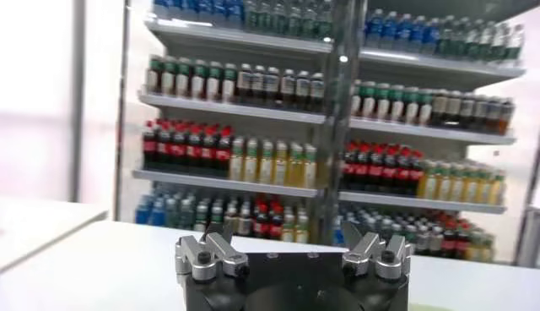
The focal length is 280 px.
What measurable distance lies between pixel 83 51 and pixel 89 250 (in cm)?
188.7

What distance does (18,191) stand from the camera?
5.739 feet

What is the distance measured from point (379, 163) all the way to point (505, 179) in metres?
0.766

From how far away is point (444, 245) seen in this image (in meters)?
1.402

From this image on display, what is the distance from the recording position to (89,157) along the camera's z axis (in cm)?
199.6

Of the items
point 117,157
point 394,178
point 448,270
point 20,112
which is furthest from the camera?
point 20,112

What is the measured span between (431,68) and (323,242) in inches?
39.85

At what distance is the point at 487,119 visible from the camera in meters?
1.411

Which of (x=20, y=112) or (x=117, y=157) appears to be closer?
(x=117, y=157)

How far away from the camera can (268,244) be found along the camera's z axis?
546 millimetres

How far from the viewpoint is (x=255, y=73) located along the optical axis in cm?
132.8

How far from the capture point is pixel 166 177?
4.256ft

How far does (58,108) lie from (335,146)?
1.810 m

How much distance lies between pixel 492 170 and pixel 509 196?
297 mm

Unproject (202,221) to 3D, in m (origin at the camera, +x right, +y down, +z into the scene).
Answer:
(-0.348, 0.312, 1.362)

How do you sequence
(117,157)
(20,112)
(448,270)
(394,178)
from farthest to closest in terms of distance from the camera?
(20,112) → (394,178) → (117,157) → (448,270)

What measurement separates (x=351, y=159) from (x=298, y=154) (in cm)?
26.6

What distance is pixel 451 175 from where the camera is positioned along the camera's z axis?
1.396 m

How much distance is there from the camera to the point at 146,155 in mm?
1318

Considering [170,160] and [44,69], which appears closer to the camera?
[170,160]

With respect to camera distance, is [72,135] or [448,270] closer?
[448,270]

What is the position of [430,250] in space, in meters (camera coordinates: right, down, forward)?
(0.810, 0.472, 1.408)

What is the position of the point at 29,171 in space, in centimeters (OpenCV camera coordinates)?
(-158.1, 8.4, 178.5)
